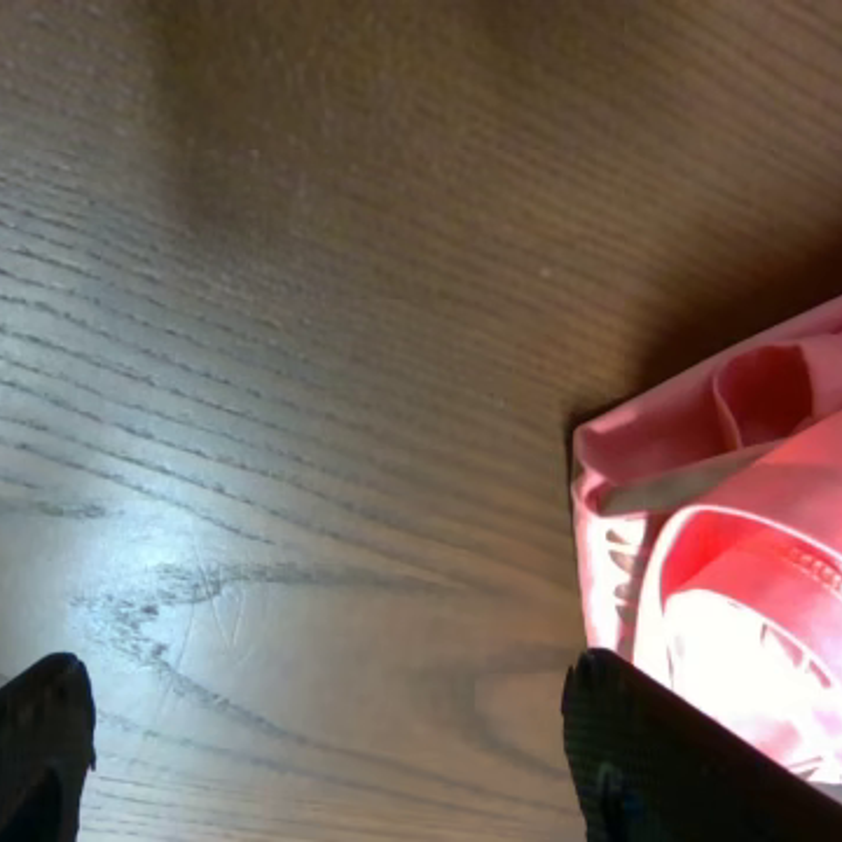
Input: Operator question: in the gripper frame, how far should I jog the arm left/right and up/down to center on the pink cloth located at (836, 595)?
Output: 10.3 centimeters right and 2.6 centimeters down
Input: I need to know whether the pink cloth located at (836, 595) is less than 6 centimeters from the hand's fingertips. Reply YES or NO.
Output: NO
